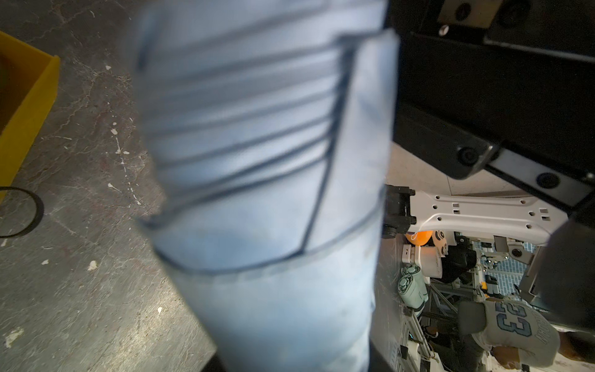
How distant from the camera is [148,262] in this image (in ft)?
0.680

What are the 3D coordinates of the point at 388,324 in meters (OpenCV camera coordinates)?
(0.261, 0.391, 0.593)

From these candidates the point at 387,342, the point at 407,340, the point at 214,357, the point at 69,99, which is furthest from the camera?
the point at 407,340

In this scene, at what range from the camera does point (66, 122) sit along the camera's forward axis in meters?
0.177

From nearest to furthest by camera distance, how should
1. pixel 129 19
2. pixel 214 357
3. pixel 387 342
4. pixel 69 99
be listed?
pixel 214 357, pixel 69 99, pixel 129 19, pixel 387 342

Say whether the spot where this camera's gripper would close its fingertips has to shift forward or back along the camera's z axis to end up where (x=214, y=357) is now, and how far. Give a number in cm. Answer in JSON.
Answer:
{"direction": "back", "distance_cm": 3.8}

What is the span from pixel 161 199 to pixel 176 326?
0.126 metres

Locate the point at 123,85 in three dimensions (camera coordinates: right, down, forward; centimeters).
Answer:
(-17.5, -8.8, 21.0)

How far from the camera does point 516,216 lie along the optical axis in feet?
0.973

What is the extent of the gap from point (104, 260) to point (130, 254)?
1.8 cm

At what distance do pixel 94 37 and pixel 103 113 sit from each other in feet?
0.230

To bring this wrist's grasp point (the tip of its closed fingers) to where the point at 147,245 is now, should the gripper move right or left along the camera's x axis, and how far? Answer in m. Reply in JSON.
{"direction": "left", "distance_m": 0.150}

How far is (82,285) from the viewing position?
0.173 m

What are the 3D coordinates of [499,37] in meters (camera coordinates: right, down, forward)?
(0.061, -0.040, 0.063)

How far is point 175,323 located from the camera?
217 mm

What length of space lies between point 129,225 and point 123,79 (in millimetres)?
138

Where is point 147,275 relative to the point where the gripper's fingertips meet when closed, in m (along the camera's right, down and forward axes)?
(-0.147, 0.039, 0.110)

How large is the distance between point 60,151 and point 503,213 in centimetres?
52.0

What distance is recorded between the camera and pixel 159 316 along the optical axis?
0.683ft

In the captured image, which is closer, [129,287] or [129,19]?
[129,287]

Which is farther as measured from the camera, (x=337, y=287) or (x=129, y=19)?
(x=129, y=19)

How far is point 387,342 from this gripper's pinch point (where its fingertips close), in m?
0.656

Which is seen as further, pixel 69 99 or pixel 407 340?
pixel 407 340

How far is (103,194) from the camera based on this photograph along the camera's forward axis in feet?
0.622

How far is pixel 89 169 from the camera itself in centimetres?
18.4

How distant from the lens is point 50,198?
166 mm

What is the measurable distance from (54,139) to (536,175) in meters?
0.302
